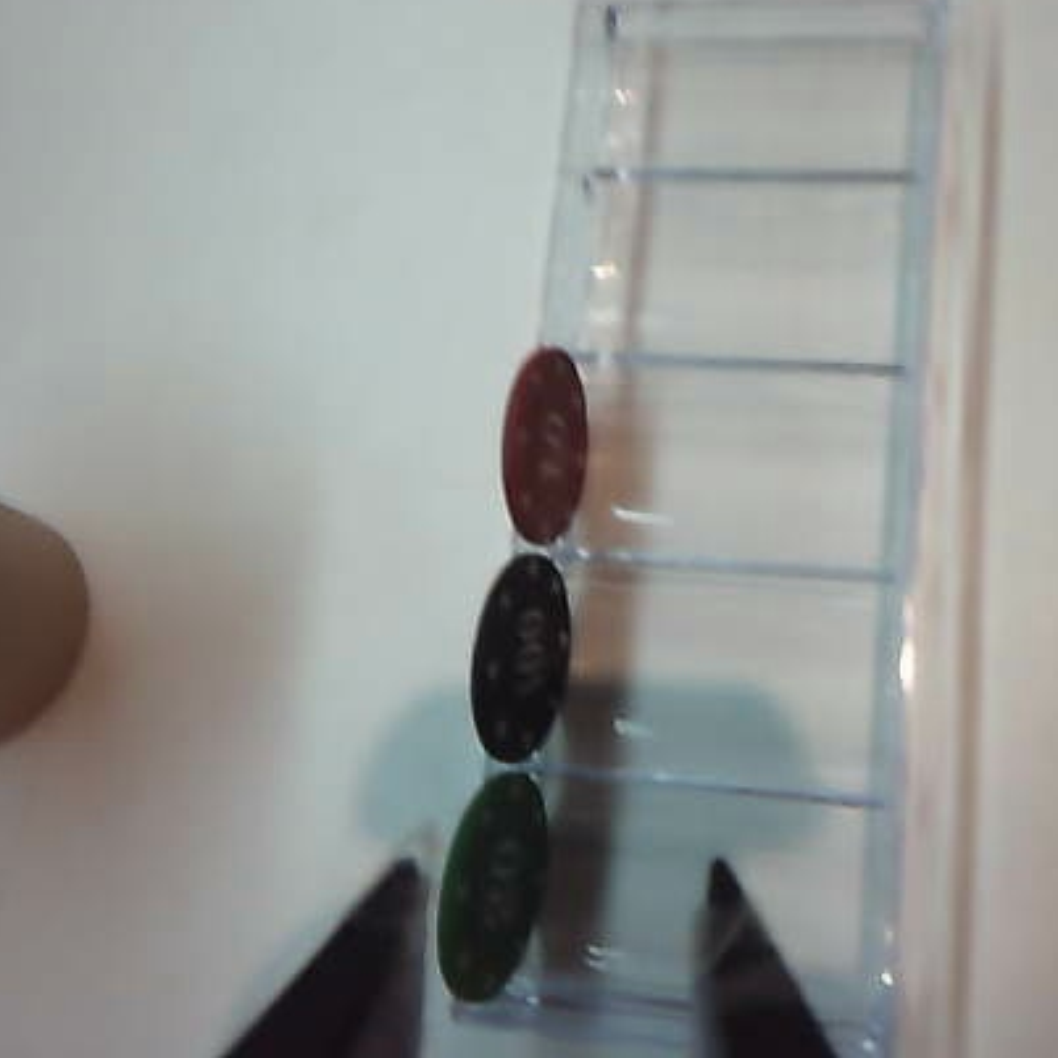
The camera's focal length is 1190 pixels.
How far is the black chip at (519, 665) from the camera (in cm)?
21.4
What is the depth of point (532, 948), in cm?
22.9
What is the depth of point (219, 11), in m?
0.290
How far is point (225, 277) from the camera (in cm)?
27.3
